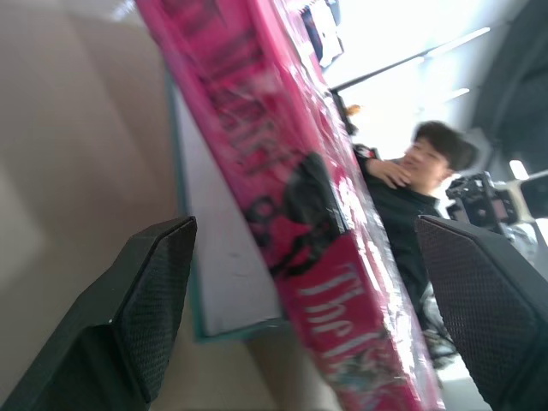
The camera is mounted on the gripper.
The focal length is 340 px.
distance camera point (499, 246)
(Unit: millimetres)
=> About 73mm.
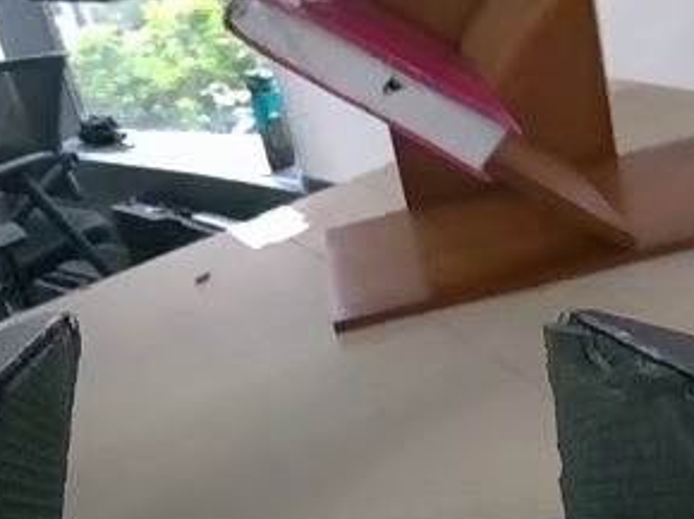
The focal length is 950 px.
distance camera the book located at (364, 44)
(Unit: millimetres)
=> About 490mm.
